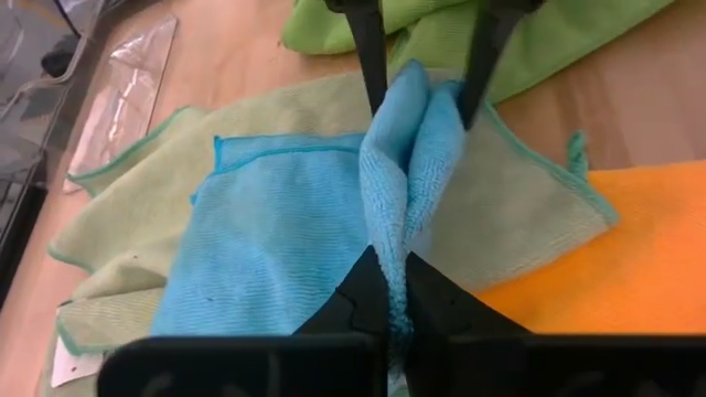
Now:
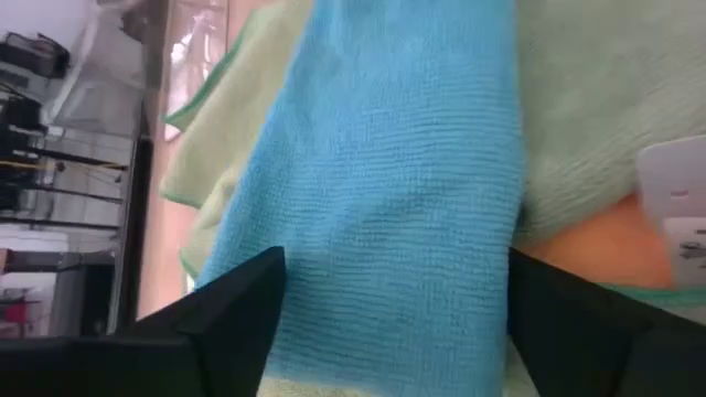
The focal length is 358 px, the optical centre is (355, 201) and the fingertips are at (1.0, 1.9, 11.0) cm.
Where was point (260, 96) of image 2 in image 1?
[172, 187]
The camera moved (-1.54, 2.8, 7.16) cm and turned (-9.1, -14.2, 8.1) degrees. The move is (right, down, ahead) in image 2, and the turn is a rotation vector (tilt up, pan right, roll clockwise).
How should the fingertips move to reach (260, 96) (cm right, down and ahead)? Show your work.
Match in image 1: (172, 187)
Lens distortion: small
Corrected for the turn = (172, 187) rotated by (9.1, 14.2, -8.1) degrees = (267, 151)
Shift in y = 151 - 96 = 55 px
Pixels from centre = 151 - 201 = -50 px
Depth = (focal length × move down - pixels from centre × move ahead) / shift = (358 × 2.8 - (-50) × 7.16) / 55 = (1002.4 - (-358)) / 55 = 1360.4 / 55 = 24.7 cm
Right of the camera = (x - centre x) × depth / focal length = (260 - 355) × 24.7 / 358 = -6.6 cm
Down from the camera = (y - centre y) × depth / focal length = (96 - 201) × 24.7 / 358 = -7.2 cm
Offset = (right, down, depth) - fingertips = (-6.6, -7.2, 24.7) - (1.0, 1.9, 11.0) = (-7.6, -9.1, 13.7) cm
Between the fingers? no
